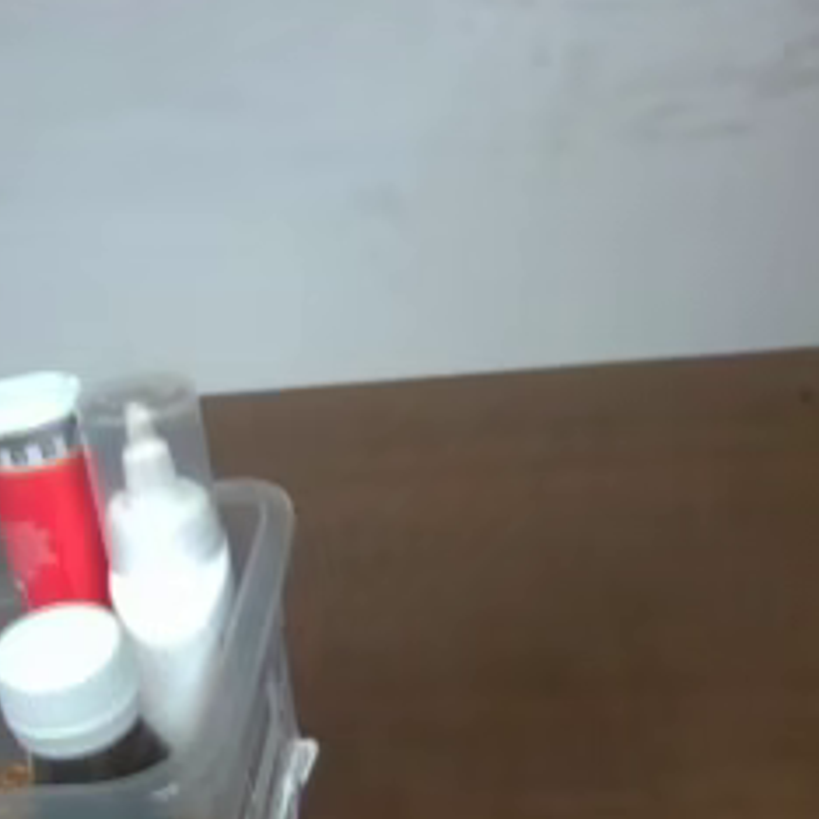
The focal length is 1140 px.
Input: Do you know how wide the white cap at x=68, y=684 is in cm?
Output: Around 3.1 centimeters, I'd say.
